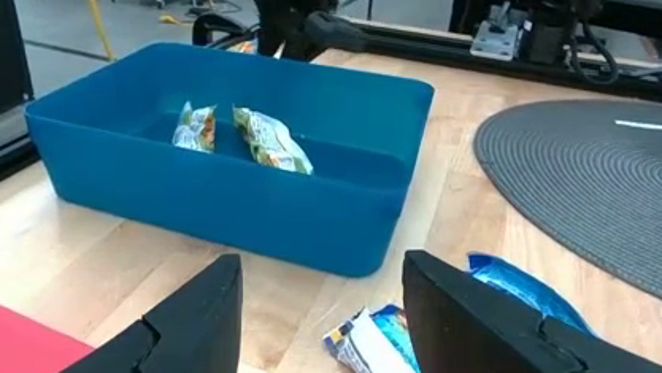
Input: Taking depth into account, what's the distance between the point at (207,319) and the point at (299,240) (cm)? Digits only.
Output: 22.2
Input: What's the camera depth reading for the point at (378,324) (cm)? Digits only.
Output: 24.9
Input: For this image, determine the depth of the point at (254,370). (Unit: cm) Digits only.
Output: 24.6
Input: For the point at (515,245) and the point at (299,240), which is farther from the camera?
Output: point at (515,245)
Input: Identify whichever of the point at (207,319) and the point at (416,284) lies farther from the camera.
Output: point at (416,284)
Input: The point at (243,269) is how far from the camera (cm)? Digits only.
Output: 30.4
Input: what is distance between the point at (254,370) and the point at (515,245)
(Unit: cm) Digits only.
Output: 20.1
